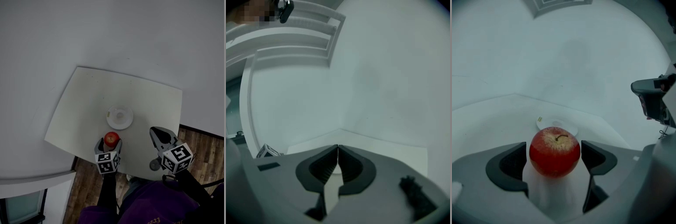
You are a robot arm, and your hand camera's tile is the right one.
Which has the larger depth value, the surface at (507, 113) or the apple @ (554, 152)?
=> surface at (507, 113)
How far is the surface at (528, 61) beyond the surface at (589, 139) as seen from the camera, in centimeters? Roughly is fine.
=> 18
Depth reading at the surface at (496, 113), in centimeters? Roughly is fine.
=> 18
In three-dimensional space, how far apart are the apple @ (554, 152) and the surface at (524, 96), in centimeters? Roughly is fine.
=> 56
hey which is further back, the surface at (522, 115) or the surface at (592, 79)
=> surface at (592, 79)
